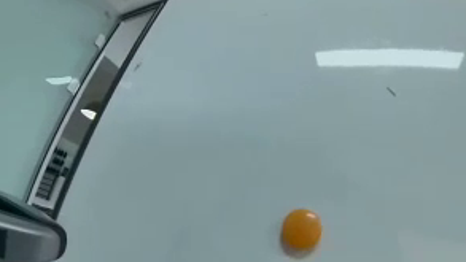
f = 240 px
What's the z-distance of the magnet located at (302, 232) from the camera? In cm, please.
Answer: 17.4 centimetres
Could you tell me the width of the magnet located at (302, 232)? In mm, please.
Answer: 31 millimetres
